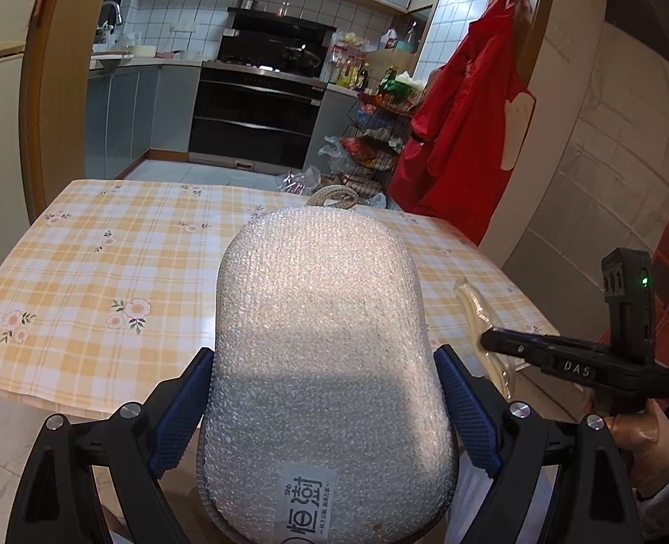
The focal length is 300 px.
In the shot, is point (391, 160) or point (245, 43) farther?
point (245, 43)

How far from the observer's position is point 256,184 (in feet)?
6.453

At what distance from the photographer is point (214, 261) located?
471mm

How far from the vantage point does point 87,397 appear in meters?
0.222

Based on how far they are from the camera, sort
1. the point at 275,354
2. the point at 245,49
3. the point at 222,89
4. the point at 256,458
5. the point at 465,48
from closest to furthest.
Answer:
1. the point at 256,458
2. the point at 275,354
3. the point at 465,48
4. the point at 222,89
5. the point at 245,49

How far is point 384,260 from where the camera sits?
122 mm

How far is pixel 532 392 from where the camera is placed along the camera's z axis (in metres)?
1.103

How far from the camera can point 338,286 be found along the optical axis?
0.111 m

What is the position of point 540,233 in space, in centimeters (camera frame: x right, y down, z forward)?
(87.4, -15.7, 105.1)

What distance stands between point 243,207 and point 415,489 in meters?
0.657

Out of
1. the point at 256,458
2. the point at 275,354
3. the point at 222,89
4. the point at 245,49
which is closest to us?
the point at 256,458

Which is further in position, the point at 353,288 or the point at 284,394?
the point at 353,288

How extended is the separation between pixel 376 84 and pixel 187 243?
193.2 centimetres

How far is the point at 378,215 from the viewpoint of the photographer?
841 millimetres

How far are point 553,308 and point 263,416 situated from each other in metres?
1.370

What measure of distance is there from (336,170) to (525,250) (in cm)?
119.5

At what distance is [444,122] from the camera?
34.86 inches

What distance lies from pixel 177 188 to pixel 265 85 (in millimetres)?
1562

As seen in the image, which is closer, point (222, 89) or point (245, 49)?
point (222, 89)

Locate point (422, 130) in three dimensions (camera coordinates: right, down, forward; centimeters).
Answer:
(31.4, -49.4, 94.4)

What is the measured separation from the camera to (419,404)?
0.088 meters

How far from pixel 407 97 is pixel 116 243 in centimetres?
156.8

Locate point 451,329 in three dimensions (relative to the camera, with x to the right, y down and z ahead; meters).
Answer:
(0.215, 0.106, 0.517)
